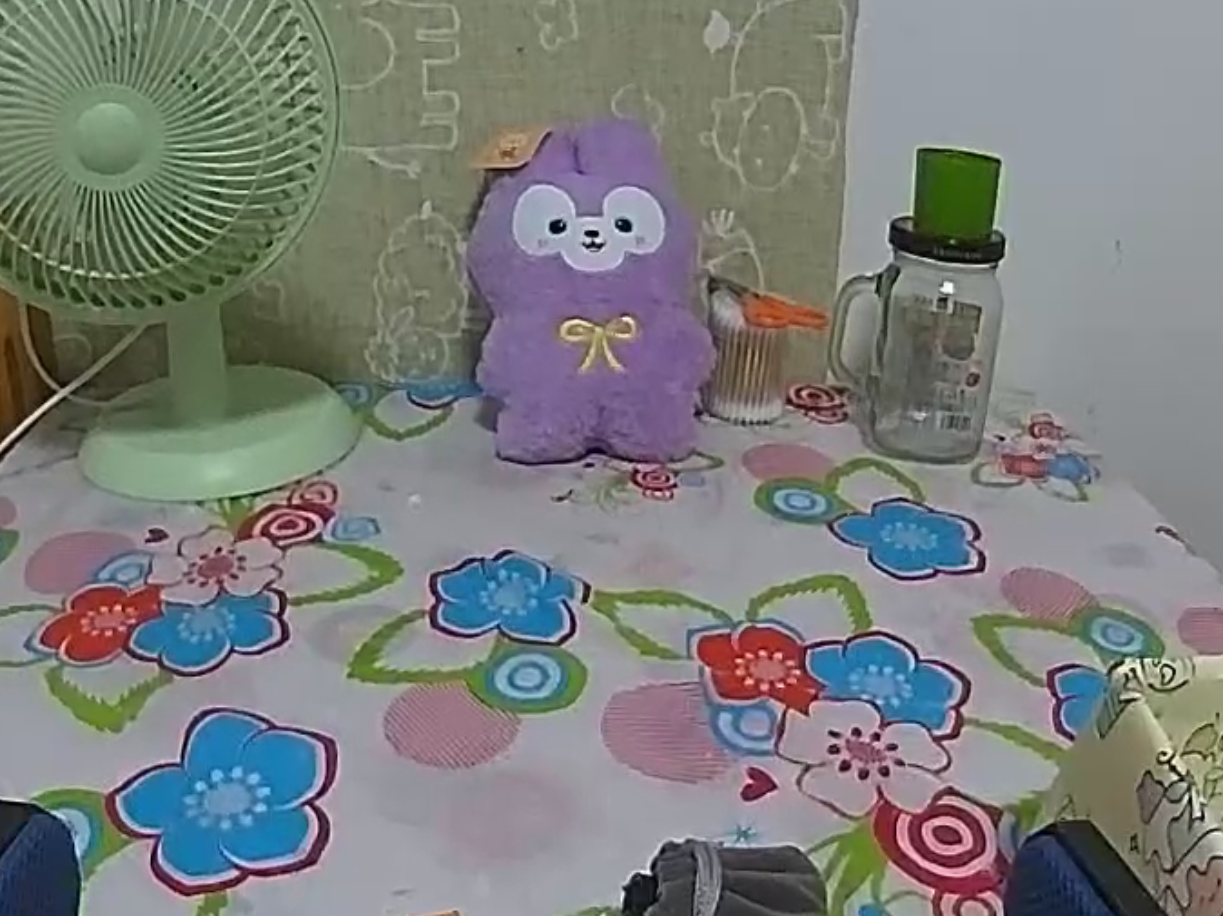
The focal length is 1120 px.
(1) In comparison with the purple plush toy, is the green desk fan positioned left or right in the photo?
Solution: Left
(2) When the green desk fan is moved to the cotton-swab jar, does it go right or left in the photo?
Solution: Right
(3) quick depth q: does the purple plush toy need to go farther from the cam or closer to the cam to get to the grey sock?
Solution: Closer
(4) So if the grey sock seen at 737,911 were to go to where the cotton-swab jar seen at 753,361 is, what's that move in the camera's left/right, up/down and forward/back? Roughly is fine.
Solution: 8 cm to the right, then 20 cm up, then 40 cm forward
(5) Quick one: in the image, is the grey sock down or up from the purple plush toy?
Solution: Down
(6) If the fingers spread to 8 cm, is the purple plush toy too wide for them?
Solution: Yep
(7) Relative to the grey sock, is the green desk fan closer to or farther from the camera?
Solution: Farther
